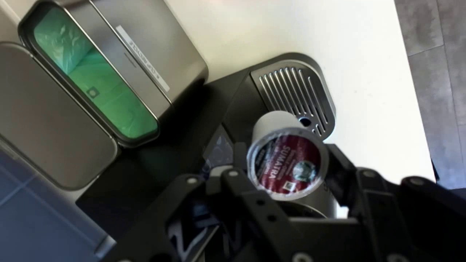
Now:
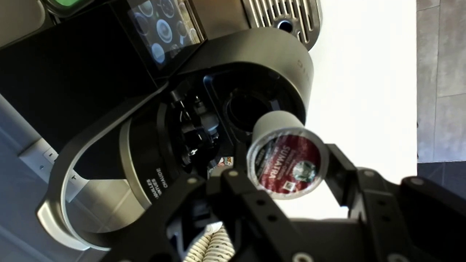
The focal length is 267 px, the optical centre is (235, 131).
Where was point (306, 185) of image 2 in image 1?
moved
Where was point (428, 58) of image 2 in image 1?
[441, 91]
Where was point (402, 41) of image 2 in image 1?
[409, 124]
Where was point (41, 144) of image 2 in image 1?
[109, 239]
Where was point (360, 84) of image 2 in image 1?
[378, 157]
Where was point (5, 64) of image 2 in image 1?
[99, 204]
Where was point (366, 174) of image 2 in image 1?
on the gripper
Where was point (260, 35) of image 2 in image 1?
hidden
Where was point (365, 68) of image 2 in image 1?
[380, 145]
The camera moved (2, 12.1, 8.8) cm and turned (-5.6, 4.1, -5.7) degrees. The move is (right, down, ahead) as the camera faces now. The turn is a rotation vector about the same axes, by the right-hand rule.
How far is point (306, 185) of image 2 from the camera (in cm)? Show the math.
In image 1: it moved, so can't triangulate
Estimated depth: about 16.0 cm
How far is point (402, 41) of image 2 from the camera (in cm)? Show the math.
In image 1: (409, 124)
Lens distortion: small
Corrected for the turn = (409, 124) rotated by (5.6, -4.1, 5.7) degrees = (385, 114)
Disparity in y = 114 - 41 = 73 px
Pixels from centre = 114 - 131 = -17 px
Depth = (focal length * move down - pixels from centre * move ahead) / disparity = (267 * 12.1 - (-17) * 8.8) / 73 = (3230.7 - (-149.6)) / 73 = 3380.3 / 73 = 46.3 cm
